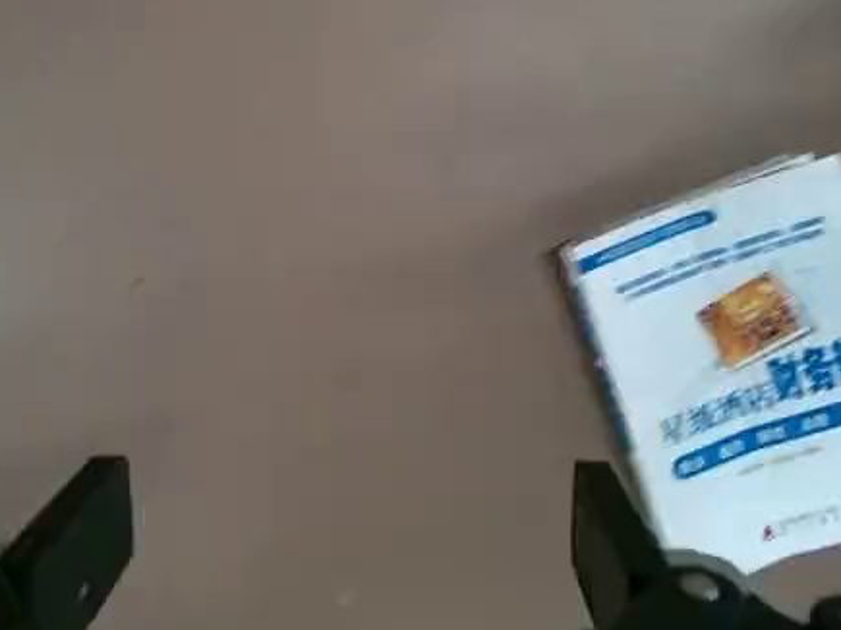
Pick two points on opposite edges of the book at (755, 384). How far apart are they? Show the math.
Physical span ≈ 23.4 cm
Edge pixels: (697, 191), (806, 552)
Span in the image = √((806 − 697)² + (552 − 191)²) = 377 px
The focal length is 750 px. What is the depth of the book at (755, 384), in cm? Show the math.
Depth = focal length × physical span ÷ span in the image = 750 × 23.4 ÷ 377 = 46.6 cm
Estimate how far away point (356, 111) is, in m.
0.435
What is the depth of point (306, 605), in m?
0.443
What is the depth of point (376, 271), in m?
0.441
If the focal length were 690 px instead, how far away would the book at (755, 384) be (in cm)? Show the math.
Depth = focal length × physical span ÷ span in the image = 690 × 23.4 ÷ 377 = 42.8 cm
